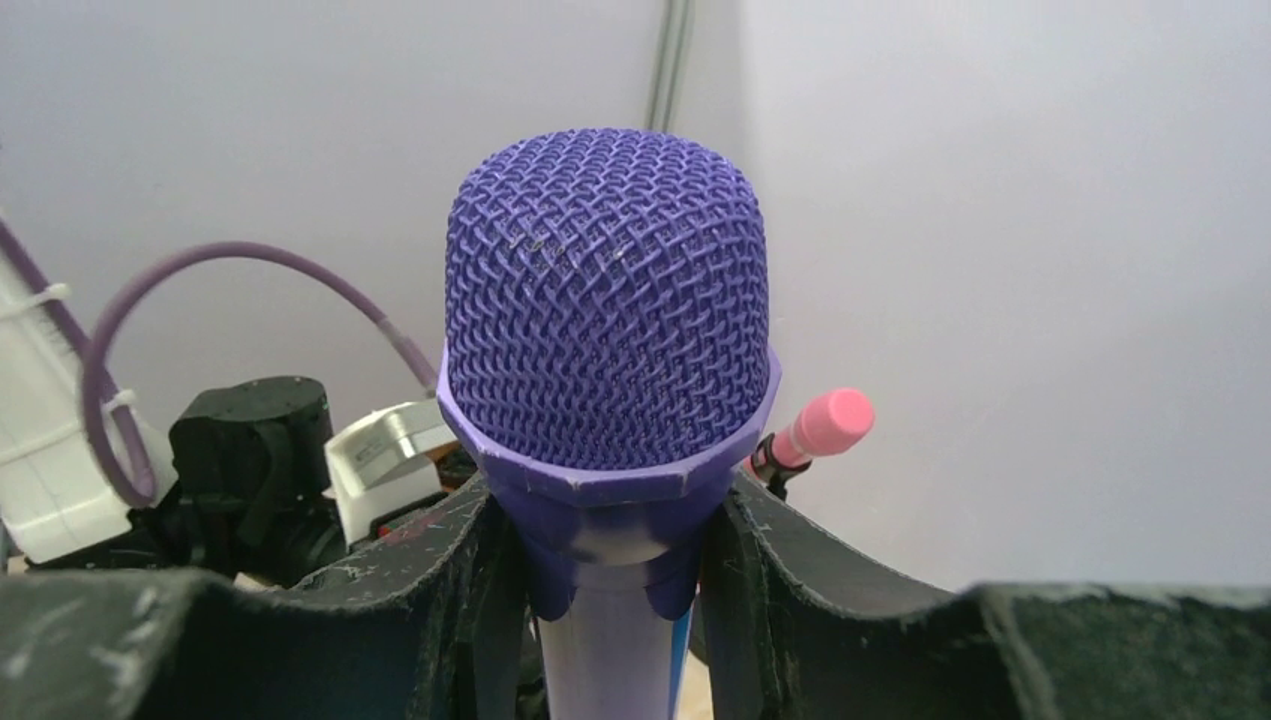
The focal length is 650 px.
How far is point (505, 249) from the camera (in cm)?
7.8
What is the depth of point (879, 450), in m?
0.73
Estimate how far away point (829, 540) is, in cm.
9.1
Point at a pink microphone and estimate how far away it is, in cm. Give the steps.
Pixel: (832, 423)
Edges: (796, 417), (825, 455)
Size in pixels = √((825 - 796)² + (455 - 417)²) = 48 px
Physical size ≈ 3.6 cm
Depth = focal length × physical size / size in pixels = 650 × 3.6 / 48 = 48.8 cm
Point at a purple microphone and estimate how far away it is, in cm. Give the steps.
Pixel: (606, 389)
Edges: (450, 424), (763, 424)
Size in pixels = 763 - 450 = 313 px
Physical size ≈ 4.2 cm
Depth = focal length × physical size / size in pixels = 650 × 4.2 / 313 = 8.7 cm
